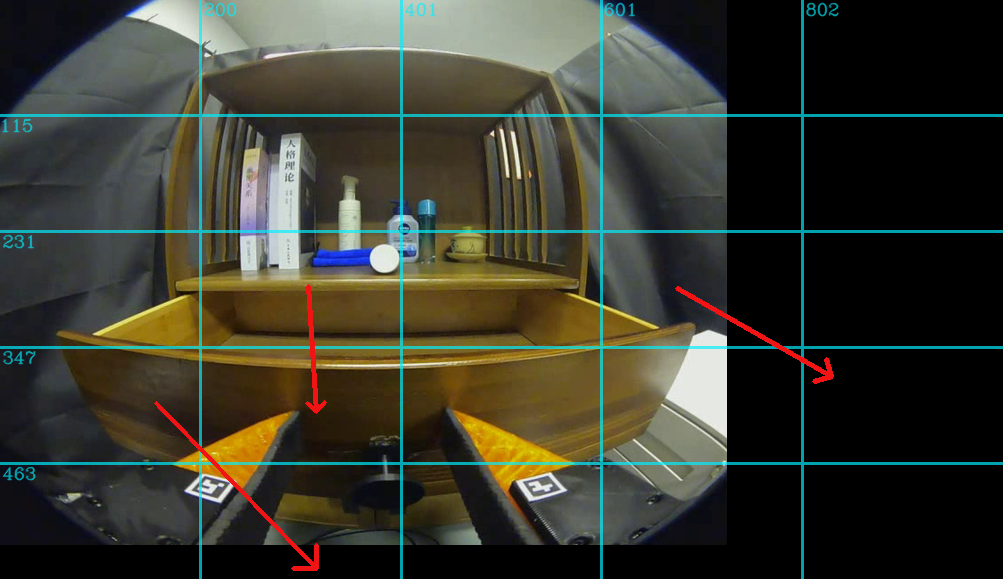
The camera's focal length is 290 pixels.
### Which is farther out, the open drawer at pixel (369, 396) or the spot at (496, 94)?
the spot at (496, 94)

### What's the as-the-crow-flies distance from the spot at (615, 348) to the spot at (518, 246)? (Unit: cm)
40.7 centimeters

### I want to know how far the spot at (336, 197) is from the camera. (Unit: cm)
65.2 centimeters

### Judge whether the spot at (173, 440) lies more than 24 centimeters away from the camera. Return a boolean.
false

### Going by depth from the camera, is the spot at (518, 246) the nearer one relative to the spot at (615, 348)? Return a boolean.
false

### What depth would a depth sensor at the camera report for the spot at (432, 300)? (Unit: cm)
45.1 centimeters

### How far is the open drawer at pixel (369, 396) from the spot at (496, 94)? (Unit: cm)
56.9 centimeters

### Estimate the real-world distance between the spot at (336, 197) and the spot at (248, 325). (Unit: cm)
37.7 centimeters

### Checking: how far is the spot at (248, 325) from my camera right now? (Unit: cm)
46.4 centimeters

